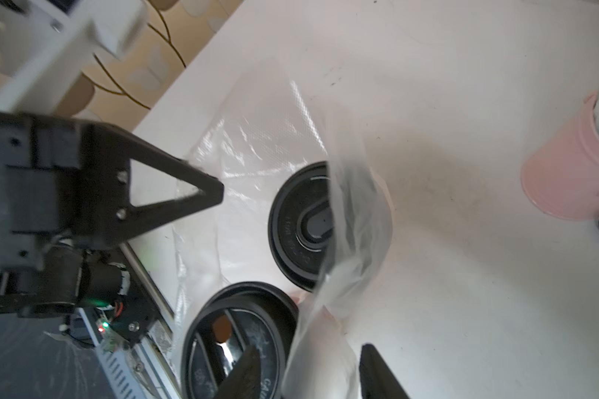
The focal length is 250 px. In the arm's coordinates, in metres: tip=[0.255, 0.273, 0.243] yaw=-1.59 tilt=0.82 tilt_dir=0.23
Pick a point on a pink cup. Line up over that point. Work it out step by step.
Pink cup: at (580, 180)
Spot straight below the gripper: (356, 325)
Error right in the picture ≈ 0.212 m
Error up in the picture ≈ 0.121 m
Picture right, in the arm's axes = (cos(yaw), sin(yaw)) = (cos(-1.59), sin(-1.59)) = (-0.019, -1.000)
Picture up, in the arm's axes = (-sin(yaw), cos(yaw)) = (1.000, -0.019)
Move = error right × picture right + error up × picture up = 0.212 × (-0.019, -1.000) + 0.121 × (1.000, -0.019) = (0.117, -0.214) m
Target = tip + move = (0.255, 0.273) + (0.117, -0.214) = (0.372, 0.059) m
Distance to move = √(0.117² + (-0.214)²) = 0.244 m
Lined up to begin with (within 0.02 m)? 0.244 ≥ 0.02, so no
